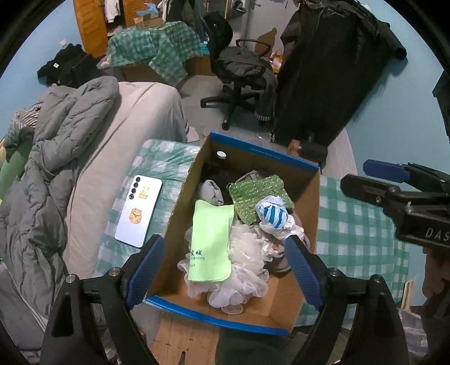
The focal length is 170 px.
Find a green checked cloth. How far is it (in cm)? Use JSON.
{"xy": [157, 163], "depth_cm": 38.4}
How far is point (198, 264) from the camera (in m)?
0.19
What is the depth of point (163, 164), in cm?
38.4
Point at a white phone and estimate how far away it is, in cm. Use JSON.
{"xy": [139, 210], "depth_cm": 32.9}
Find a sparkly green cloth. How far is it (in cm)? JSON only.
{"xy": [253, 194], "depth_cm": 29.1}
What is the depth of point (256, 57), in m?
0.96
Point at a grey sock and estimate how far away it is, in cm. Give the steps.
Position in the image: (209, 192)
Edge pixels: (198, 187), (222, 196)
Apparent span = √((222 - 198)² + (196 - 187)²) = 26 px
Real span ≈ 5.0 cm
Distance from the camera = focal length · real span / apparent span = 170 · 5.0 / 26 = 32.7 cm
